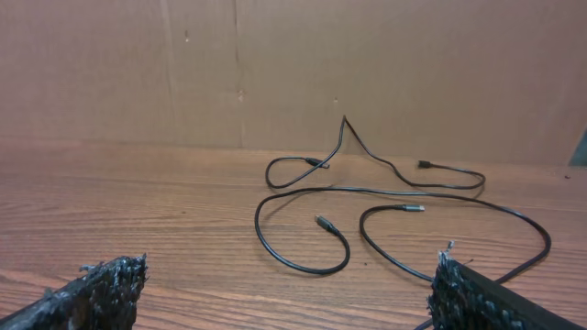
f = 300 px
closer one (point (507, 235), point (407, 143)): Point (507, 235).
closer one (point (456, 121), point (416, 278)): Point (416, 278).
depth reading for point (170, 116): 64 cm.
